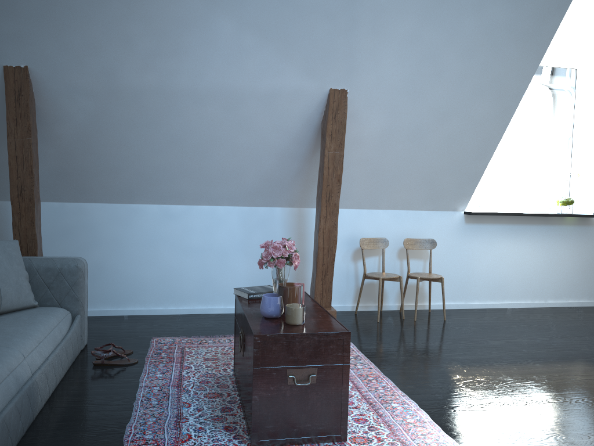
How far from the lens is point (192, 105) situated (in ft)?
12.4

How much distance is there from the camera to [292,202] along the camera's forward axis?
4594 mm

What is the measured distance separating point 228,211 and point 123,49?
1621 millimetres

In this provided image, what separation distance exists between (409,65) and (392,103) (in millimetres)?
324

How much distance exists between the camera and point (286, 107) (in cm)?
389

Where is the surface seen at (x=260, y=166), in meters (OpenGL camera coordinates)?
(-0.30, 0.46, -4.26)

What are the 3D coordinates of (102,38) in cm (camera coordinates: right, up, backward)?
(-127, 120, -335)

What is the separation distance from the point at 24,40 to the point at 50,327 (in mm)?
1837

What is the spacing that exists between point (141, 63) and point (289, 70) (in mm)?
1017

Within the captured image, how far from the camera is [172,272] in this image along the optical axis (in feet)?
14.6

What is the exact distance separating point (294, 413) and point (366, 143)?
2574 mm

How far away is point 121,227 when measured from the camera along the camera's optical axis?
435cm

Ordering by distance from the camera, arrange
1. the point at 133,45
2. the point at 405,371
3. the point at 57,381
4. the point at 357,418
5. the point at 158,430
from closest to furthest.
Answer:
the point at 158,430
the point at 357,418
the point at 57,381
the point at 405,371
the point at 133,45

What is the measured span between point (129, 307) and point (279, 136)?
6.38 feet

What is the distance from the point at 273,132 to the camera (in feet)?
13.3

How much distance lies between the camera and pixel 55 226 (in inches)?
167

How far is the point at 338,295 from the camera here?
15.7 feet

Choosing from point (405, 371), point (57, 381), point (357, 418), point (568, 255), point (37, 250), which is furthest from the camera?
point (568, 255)

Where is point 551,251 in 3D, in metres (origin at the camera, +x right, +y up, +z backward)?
(2.58, -0.29, -5.20)

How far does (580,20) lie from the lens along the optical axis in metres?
4.29

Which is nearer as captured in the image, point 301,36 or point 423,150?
point 301,36

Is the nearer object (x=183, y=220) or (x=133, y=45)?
(x=133, y=45)
